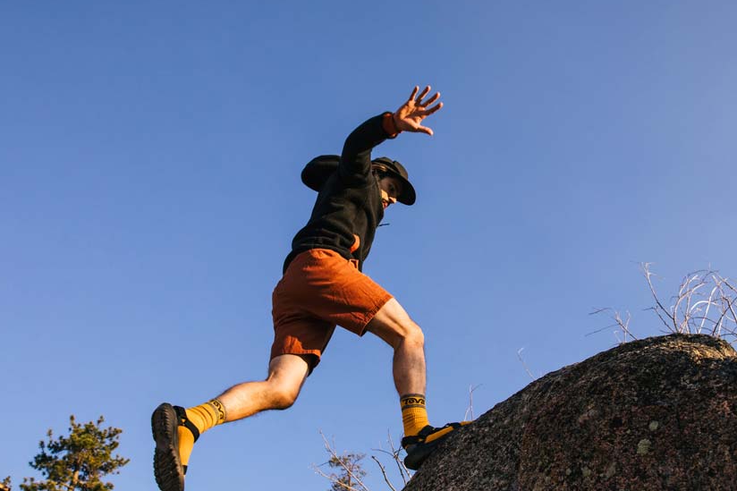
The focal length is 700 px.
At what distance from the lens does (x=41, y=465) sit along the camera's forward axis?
31149 millimetres

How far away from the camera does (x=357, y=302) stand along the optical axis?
3.93m

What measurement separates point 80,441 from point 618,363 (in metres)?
33.4

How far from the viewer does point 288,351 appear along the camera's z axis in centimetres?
394

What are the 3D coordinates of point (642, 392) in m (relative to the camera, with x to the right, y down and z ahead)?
(0.97, 0.52, 2.42)

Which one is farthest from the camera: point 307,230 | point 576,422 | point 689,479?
point 307,230

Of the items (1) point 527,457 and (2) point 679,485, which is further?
(1) point 527,457

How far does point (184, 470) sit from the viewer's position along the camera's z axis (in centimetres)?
317

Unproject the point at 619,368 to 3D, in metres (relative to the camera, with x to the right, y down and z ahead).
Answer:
(0.95, 0.47, 2.60)

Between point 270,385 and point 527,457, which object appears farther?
point 270,385

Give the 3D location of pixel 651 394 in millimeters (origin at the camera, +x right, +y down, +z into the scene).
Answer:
(986, 521, 2384)

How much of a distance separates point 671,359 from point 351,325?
6.18ft

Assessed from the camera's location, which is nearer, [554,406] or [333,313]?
[554,406]

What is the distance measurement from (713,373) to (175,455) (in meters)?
2.23

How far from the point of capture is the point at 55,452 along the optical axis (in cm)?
3163

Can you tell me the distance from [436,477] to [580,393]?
31.4 inches

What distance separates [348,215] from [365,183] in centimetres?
23

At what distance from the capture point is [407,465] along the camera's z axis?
11.3 feet

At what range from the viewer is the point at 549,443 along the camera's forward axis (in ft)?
8.33

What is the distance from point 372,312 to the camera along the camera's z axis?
3937mm

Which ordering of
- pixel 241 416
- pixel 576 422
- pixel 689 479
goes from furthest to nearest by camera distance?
pixel 241 416 > pixel 576 422 > pixel 689 479

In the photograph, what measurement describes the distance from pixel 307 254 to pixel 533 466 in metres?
1.98

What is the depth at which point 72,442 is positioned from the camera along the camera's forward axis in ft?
104
